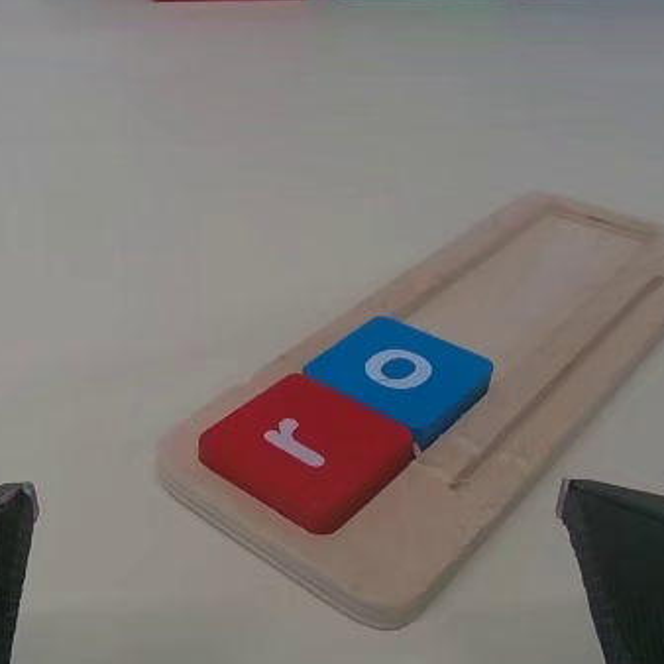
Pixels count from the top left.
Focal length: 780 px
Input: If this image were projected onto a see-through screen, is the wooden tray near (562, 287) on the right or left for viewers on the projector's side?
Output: Right.
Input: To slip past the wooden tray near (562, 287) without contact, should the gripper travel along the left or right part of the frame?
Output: Left.
